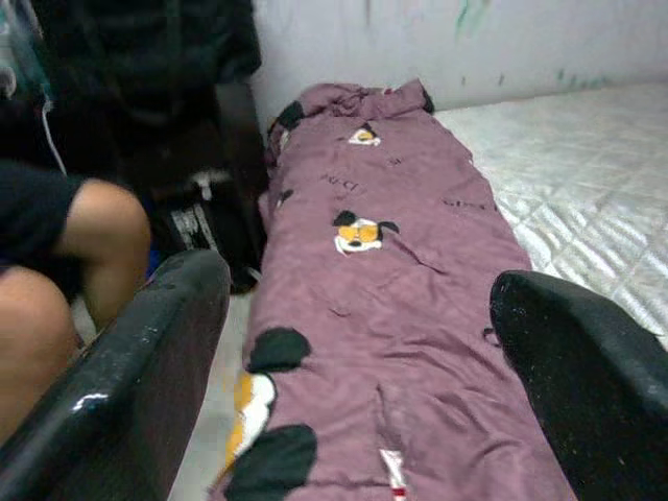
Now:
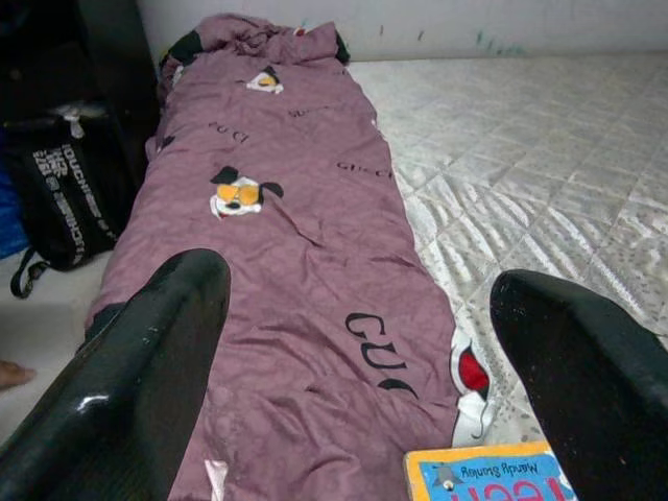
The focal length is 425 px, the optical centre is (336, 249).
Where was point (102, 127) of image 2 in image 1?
[226, 189]
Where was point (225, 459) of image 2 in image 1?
[400, 448]
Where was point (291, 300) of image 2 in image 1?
[426, 319]
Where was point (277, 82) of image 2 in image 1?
[374, 136]
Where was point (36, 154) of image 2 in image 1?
[174, 216]
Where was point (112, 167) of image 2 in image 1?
[232, 222]
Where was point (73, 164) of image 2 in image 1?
[202, 221]
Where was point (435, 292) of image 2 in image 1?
hidden
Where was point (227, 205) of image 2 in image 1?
[349, 243]
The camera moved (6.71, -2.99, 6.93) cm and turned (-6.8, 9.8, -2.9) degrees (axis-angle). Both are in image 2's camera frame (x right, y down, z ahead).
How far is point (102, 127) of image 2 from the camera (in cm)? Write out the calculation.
Same point in image 1: (226, 189)
Lens distortion: small
Without the rotation = (226, 189) rotated by (6.8, -9.8, 2.9) degrees = (145, 123)
Parallax in x = 145 - 102 = 43 px
Pixels from centre = 145 - 336 = -191 px
Depth = (focal length * move right - pixels from centre * move ahead) / parallax = (425 * 6.71 - (-191) * 6.93) / 43 = (2851.75 - (-1323.63)) / 43 = 4175.38 / 43 = 97.1 cm
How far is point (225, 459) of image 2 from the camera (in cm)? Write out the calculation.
Same point in image 1: (400, 448)
Lens distortion: small
Without the rotation = (400, 448) rotated by (6.8, -9.8, 2.9) degrees = (317, 389)
Parallax in x = 317 - 225 = 92 px
Pixels from centre = 317 - 336 = -19 px
Depth = (focal length * move right - pixels from centre * move ahead) / parallax = (425 * 6.71 - (-19) * 6.93) / 92 = (2851.75 - (-131.67)) / 92 = 2983.42 / 92 = 32.4 cm
